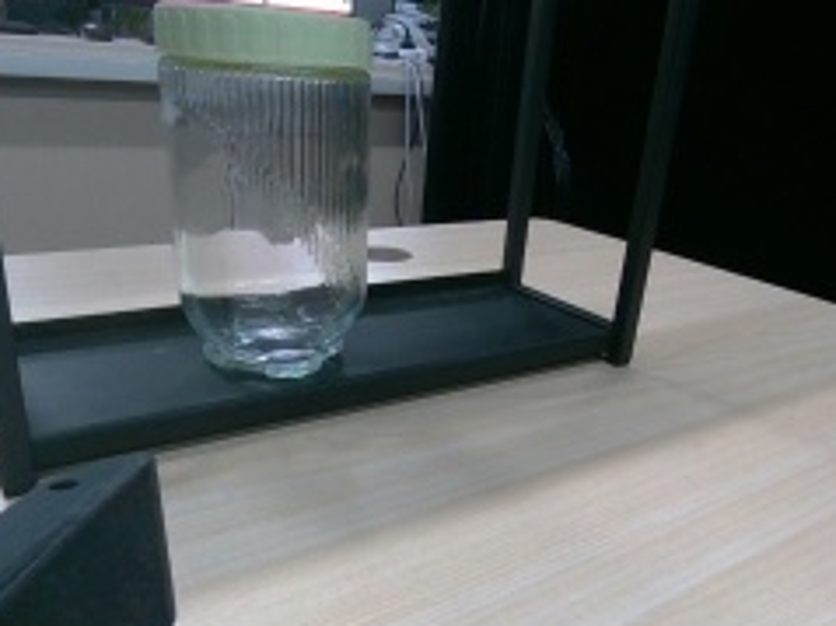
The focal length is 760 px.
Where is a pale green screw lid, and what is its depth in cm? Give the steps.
Pixel: (257, 47)
Endpoints: (154, 31), (367, 41)
Span in the image = √((367 − 154)² + (41 − 31)²) = 213 px
Actual span ≈ 7.3 cm
Distance = focal length × actual span ÷ span in the image = 760 × 7.3 ÷ 213 = 26.0 cm
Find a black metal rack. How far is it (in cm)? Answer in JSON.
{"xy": [99, 386], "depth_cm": 30.5}
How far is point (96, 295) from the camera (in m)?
0.457
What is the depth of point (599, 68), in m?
1.320
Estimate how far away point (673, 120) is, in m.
0.362
